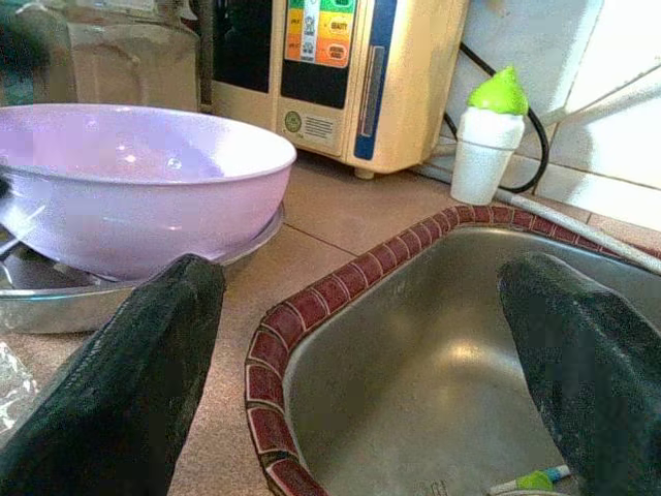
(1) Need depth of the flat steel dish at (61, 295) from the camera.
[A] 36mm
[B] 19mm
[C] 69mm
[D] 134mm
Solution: D
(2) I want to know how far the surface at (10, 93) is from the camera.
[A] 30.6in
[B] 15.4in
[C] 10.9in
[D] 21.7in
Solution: B
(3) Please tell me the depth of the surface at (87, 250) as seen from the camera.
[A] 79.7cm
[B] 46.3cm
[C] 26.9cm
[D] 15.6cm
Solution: D
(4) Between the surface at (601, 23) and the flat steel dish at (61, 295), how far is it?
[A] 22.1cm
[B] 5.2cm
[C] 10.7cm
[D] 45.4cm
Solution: D
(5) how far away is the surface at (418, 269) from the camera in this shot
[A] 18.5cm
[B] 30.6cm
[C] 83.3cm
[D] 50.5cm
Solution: B
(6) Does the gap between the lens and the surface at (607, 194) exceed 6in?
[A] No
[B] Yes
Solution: B
